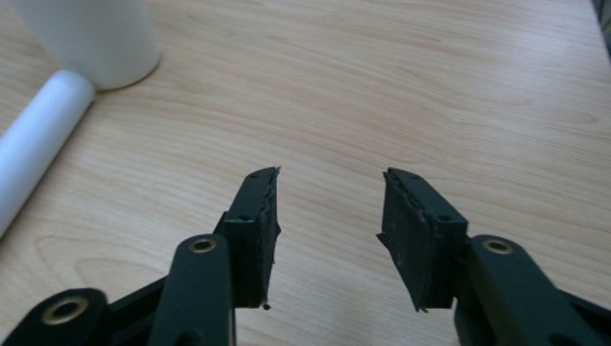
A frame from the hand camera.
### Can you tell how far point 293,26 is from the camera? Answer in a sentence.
From the viewpoint of this photo, point 293,26 is 11.5 in away.

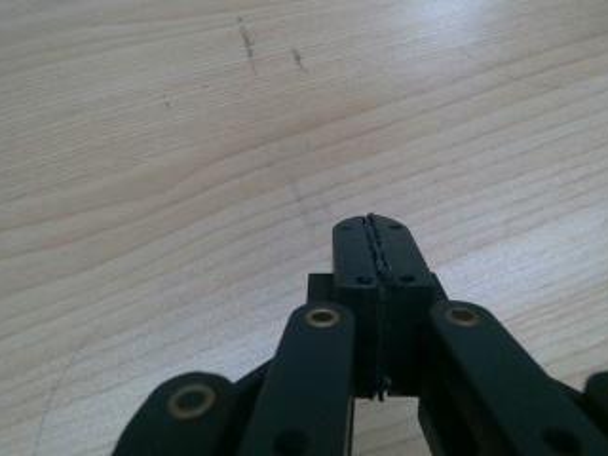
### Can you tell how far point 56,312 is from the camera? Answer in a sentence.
From the viewpoint of this photo, point 56,312 is 5.9 in away.

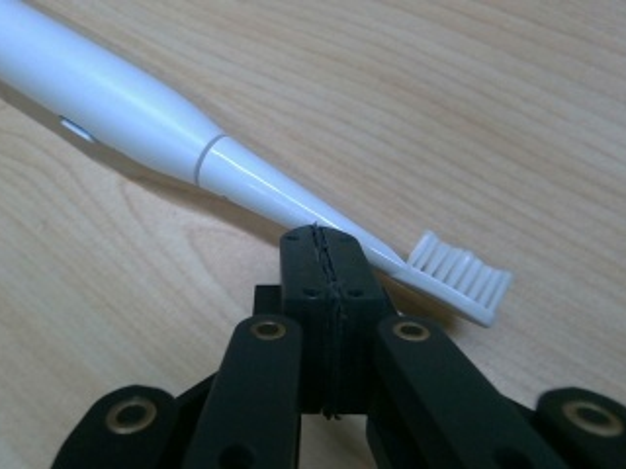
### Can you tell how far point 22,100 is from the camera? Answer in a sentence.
From the viewpoint of this photo, point 22,100 is 5.3 in away.

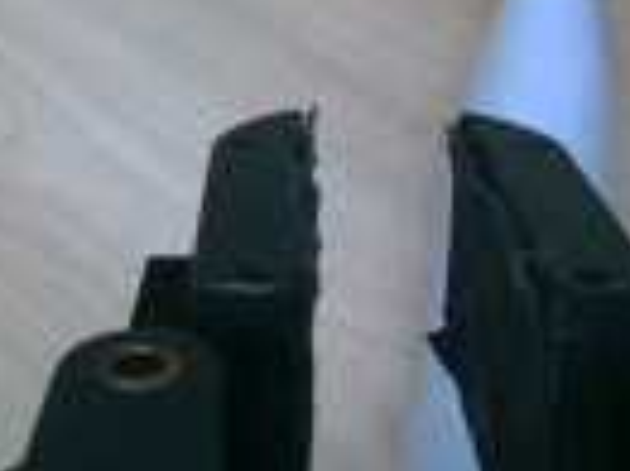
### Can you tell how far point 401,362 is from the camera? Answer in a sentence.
From the viewpoint of this photo, point 401,362 is 6.4 in away.

